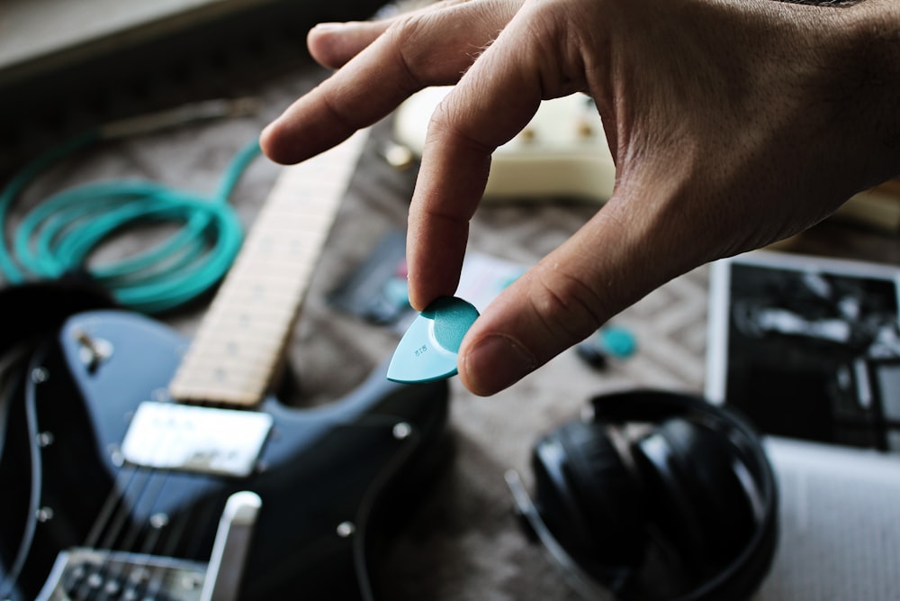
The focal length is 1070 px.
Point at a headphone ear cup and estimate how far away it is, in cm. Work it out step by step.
Position in the image: (697, 494)
Endpoints: (670, 420), (722, 568)
Size in pixels = √((722 - 670)² + (568 - 420)²) = 157 px
Real size ≈ 8.4 cm
Depth = focal length × real size / size in pixels = 1070 × 8.4 / 157 = 57.2 cm
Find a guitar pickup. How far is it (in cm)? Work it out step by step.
Position in the image: (195, 439)
Endpoints: (125, 435), (264, 441)
Size in pixels = √((264 - 125)² + (441 - 435)²) = 139 px
Real size ≈ 8.1 cm
Depth = focal length × real size / size in pixels = 1070 × 8.1 / 139 = 62.4 cm
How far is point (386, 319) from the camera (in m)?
0.81
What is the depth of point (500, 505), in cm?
69.5
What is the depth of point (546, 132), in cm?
86.7
